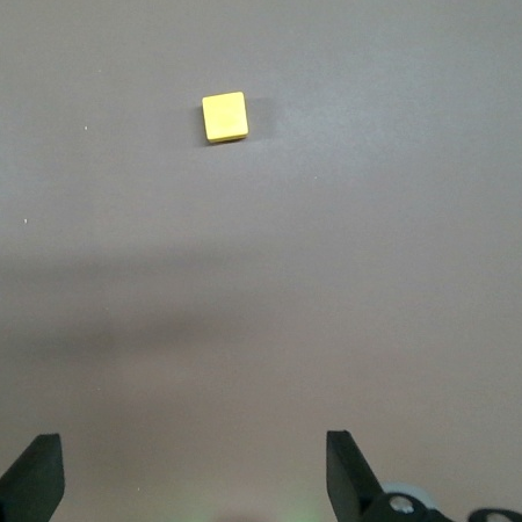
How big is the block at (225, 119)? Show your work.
Actual span ~ 5.4 cm
Opposite edges: (222, 95), (228, 140)
Apparent span = sqrt((228 - 222)**2 + (140 - 95)**2) = 45 px
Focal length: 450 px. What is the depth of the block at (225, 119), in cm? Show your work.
Depth = focal length * actual span / apparent span = 450 * 5.4 / 45 = 54.0 cm
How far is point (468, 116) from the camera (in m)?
0.569
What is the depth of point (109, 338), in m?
0.655
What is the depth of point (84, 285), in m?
0.640
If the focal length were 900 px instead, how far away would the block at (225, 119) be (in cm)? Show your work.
Depth = focal length * actual span / apparent span = 900 * 5.4 / 45 = 108.0 cm
